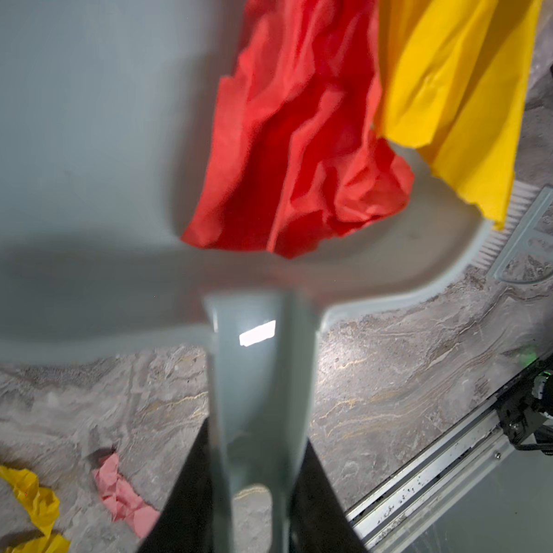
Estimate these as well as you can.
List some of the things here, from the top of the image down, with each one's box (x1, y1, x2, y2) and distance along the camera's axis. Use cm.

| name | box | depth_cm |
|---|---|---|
| yellow crumpled paper | [378, 0, 541, 228] | 7.4 |
| pink crumpled paper | [93, 453, 159, 539] | 32.2 |

